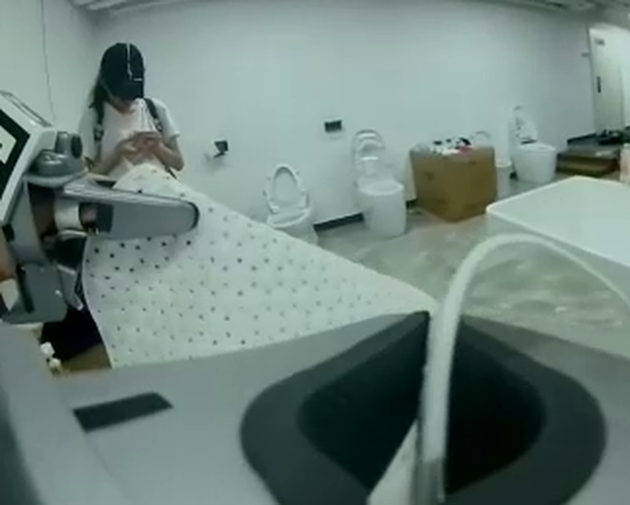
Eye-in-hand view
lens-to-pixel [566, 185] distance	1.13 m
range to pixel [605, 85]	2.89 m
depth reading for pixel [248, 185]	3.16 m
pixel [375, 28] depth from viewpoint	2.59 m
estimated depth of pixel [338, 160]	3.12 m
range to pixel [281, 134]	2.99 m
depth of pixel [328, 238]	3.11 m
